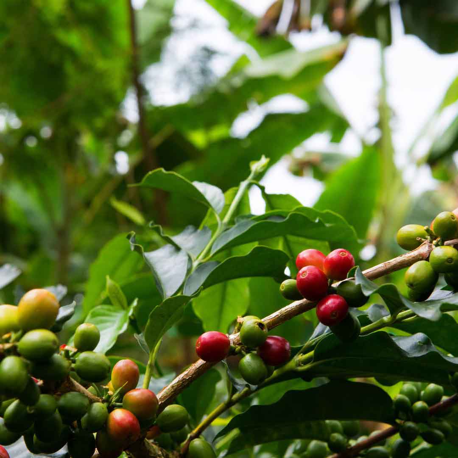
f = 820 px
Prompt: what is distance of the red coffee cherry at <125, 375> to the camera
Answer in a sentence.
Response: Looking through the camera, the red coffee cherry at <125, 375> is about 31.6 cm away.

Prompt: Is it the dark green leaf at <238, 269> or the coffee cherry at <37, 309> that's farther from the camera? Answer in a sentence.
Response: Of the dark green leaf at <238, 269> and the coffee cherry at <37, 309>, the more distant from the viewpoint is the dark green leaf.

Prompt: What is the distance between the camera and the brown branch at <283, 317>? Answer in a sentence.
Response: Seen from the camera, the brown branch at <283, 317> lies at a depth of 32.2 cm.

